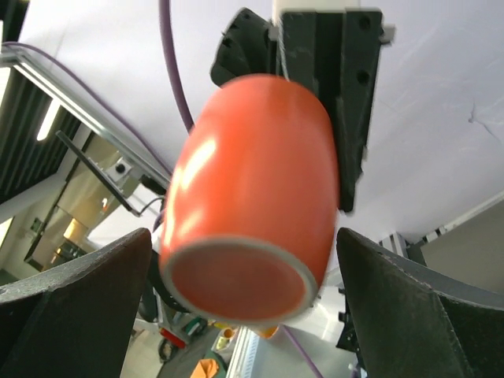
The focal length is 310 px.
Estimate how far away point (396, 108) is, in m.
0.591
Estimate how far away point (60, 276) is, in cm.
8.6
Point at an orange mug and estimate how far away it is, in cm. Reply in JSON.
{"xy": [253, 201], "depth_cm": 10.2}
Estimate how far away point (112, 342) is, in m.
0.105
